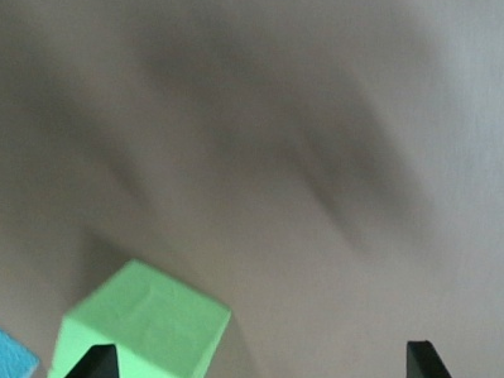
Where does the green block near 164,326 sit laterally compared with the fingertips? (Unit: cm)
4.8 to the left
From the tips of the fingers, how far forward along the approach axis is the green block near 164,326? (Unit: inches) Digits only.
2.2
